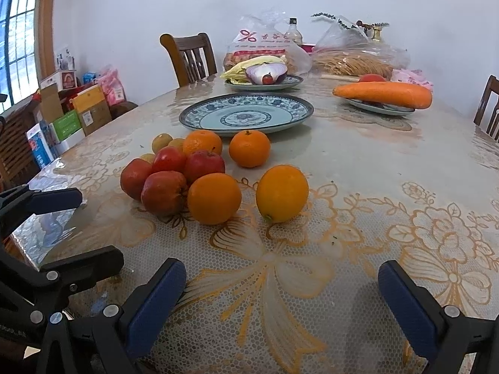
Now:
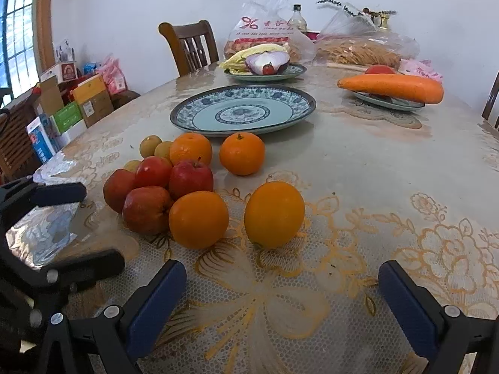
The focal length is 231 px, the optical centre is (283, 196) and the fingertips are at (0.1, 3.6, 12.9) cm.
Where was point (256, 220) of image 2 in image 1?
[267, 194]
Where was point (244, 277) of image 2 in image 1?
[255, 247]
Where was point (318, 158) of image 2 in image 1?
[317, 154]
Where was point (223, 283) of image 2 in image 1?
[236, 253]
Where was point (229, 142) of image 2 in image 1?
[238, 137]
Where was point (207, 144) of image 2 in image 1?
[218, 139]
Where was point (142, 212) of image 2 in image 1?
[162, 191]
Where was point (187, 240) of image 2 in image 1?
[203, 216]
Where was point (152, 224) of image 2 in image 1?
[170, 203]
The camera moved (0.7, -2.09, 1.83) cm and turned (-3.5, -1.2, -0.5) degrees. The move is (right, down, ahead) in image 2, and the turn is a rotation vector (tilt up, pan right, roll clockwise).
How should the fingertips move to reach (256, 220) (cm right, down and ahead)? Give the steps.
In image 1: (267, 194)
Lens distortion: small
With the camera's turn undone = (267, 194) rotated by (3.5, 1.2, 0.5) degrees = (272, 180)
Parallax in y = 180 - 220 = -40 px
Pixels from centre = 180 - 196 = -16 px
Depth = (focal length * move down - pixels from centre * move ahead) / parallax = (231 * (-2.09) - (-16) * 1.83) / (-40) = (-482.79 - (-29.28)) / (-40) = -453.51 / (-40) = 11.3 cm
Right of the camera = (x - centre x) * depth / focal length = (256 - 283) * 11.3 / 231 = -1.3 cm
Down from the camera = (y - centre y) * depth / focal length = (220 - 196) * 11.3 / 231 = 1.2 cm
Offset = (right, down, depth) - fingertips = (-1.3, 1.2, 11.3) - (0.1, 3.6, 12.9) = (-1.4, -2.4, -1.6) cm
Between the fingers? no
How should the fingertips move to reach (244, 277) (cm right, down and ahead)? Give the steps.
In image 1: (255, 247)
Lens distortion: small
With the camera's turn undone = (255, 247) rotated by (3.5, 1.2, 0.5) degrees = (260, 232)
Parallax in y = 232 - 277 = -45 px
Pixels from centre = 232 - 196 = 36 px
Depth = (focal length * move down - pixels from centre * move ahead) / parallax = (231 * (-2.09) - 36 * 1.83) / (-45) = (-482.79 - 65.88) / (-45) = -548.67 / (-45) = 12.2 cm
Right of the camera ≈ -2.2 cm
Down from the camera ≈ 4.5 cm
Offset = (right, down, depth) - fingertips = (-2.2, 4.5, 12.2) - (0.1, 3.6, 12.9) = (-2.3, 0.9, -0.7) cm
Between the fingers? maybe
